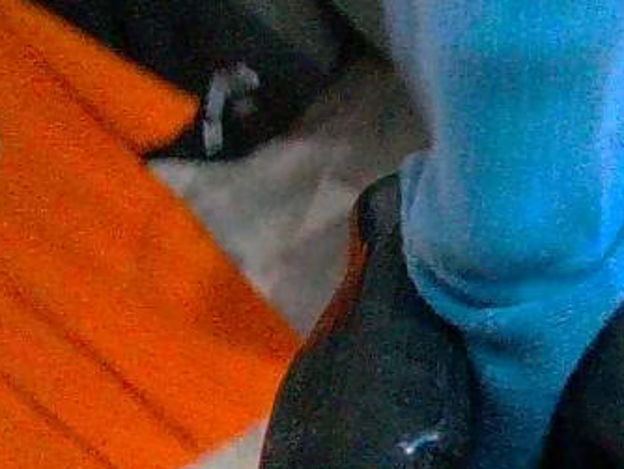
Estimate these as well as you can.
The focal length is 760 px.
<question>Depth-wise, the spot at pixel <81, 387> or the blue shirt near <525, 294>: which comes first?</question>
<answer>the blue shirt near <525, 294></answer>
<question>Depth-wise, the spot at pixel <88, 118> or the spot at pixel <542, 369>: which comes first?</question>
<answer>the spot at pixel <542, 369></answer>
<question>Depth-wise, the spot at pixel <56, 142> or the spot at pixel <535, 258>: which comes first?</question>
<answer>the spot at pixel <535, 258></answer>
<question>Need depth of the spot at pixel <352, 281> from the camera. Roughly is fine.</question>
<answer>7 centimeters</answer>
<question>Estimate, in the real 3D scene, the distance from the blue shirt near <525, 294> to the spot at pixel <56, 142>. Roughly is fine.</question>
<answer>77 centimeters</answer>
